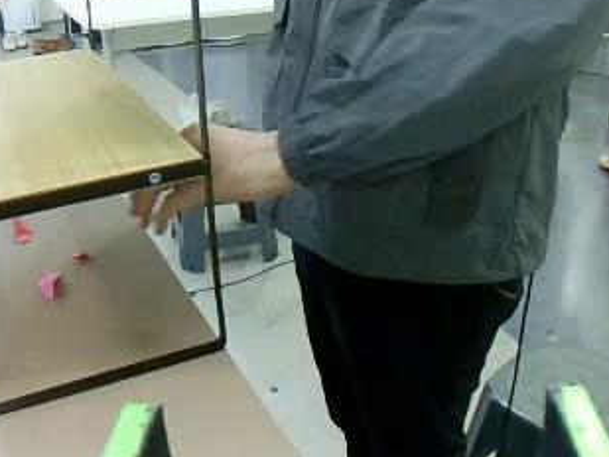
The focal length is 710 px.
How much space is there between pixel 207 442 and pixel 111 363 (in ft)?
0.392

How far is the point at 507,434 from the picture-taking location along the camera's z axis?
3.789ft

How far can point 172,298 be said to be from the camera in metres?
0.620

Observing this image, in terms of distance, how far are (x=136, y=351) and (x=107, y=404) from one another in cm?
6.4

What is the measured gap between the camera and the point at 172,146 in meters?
0.493

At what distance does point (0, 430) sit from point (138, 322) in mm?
161

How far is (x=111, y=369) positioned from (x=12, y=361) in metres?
0.086

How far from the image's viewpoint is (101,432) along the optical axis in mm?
468

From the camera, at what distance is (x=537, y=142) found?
0.605 meters

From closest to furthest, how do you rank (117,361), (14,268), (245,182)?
(117,361)
(245,182)
(14,268)

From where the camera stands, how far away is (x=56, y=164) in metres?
0.472

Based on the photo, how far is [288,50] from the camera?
0.696 metres

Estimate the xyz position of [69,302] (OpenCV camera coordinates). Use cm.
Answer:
(-21.1, 6.7, 61.4)

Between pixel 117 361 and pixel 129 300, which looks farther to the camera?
pixel 129 300

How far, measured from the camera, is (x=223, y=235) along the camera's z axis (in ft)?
7.969

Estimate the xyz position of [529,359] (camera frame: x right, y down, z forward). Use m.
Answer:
(0.422, 0.249, 1.277)

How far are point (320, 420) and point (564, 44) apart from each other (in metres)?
1.391

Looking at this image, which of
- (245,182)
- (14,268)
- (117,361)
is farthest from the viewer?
(14,268)

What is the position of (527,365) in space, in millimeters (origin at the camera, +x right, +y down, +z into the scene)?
(413, 257, 1261)

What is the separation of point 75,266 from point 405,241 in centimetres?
31.6

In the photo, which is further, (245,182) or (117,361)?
(245,182)

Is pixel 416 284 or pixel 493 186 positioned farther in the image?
pixel 416 284

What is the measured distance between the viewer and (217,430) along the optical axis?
0.475 metres
